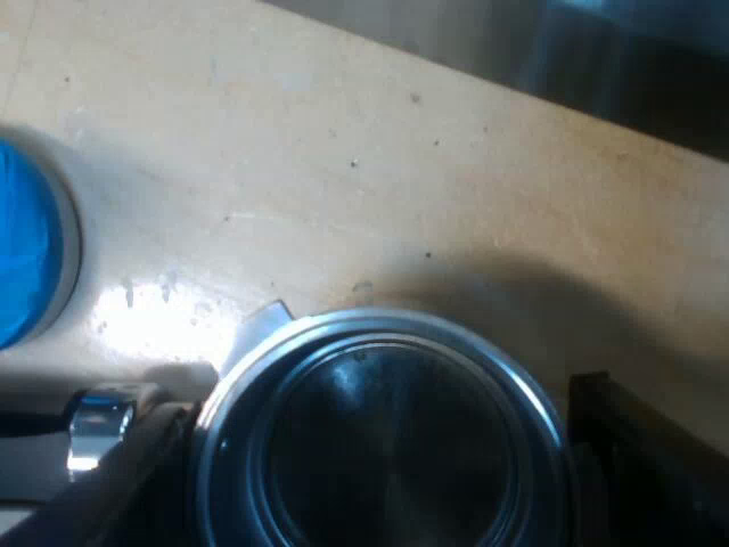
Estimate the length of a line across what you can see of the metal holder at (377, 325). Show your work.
Real size ≈ 5.5 cm
Edge pixels: (196, 427), (563, 427)
Size in the image = 563 - 196 = 367 px
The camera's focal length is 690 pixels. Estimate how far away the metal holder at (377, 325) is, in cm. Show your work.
Depth = focal length * real size / size in the image = 690 * 5.5 / 367 = 10.3 cm
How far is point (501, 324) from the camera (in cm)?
13.8
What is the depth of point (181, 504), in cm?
10.1
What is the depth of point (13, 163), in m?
0.143
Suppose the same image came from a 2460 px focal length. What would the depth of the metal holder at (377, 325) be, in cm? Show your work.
Depth = focal length * real size / size in the image = 2460 * 5.5 / 367 = 36.9 cm
